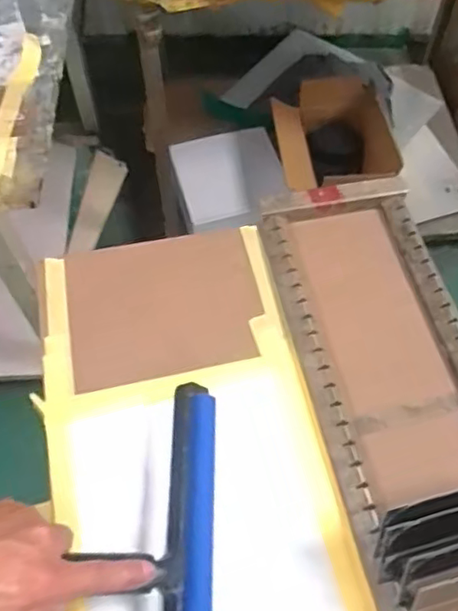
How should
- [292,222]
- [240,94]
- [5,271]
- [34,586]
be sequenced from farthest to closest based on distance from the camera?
[240,94], [5,271], [292,222], [34,586]

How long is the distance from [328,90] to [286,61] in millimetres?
442

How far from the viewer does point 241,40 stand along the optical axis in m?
1.961

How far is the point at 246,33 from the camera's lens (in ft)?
6.456

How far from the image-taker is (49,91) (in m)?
0.663

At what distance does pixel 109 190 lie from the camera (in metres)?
1.578

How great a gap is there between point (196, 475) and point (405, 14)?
186.2cm

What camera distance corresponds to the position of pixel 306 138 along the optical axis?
1501mm

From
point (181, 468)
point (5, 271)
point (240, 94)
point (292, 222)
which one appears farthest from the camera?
point (240, 94)

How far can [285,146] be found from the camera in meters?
1.468

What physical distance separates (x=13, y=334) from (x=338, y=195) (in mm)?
904

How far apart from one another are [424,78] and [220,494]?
1680mm

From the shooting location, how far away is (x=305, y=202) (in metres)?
0.699

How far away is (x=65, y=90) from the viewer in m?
1.552

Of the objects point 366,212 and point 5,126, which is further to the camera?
point 366,212

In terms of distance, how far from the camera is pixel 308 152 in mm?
1492

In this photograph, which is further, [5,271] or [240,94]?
[240,94]

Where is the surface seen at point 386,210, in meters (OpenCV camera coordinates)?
(0.187, -0.114, 0.710)

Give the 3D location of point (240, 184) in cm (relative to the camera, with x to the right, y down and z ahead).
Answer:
(3.2, -31.3, 154.8)

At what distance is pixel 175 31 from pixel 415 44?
2.790 feet

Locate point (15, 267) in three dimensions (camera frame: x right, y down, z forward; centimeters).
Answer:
(-32.7, -6.2, 95.7)

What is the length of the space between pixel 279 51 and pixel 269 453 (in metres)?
1.534
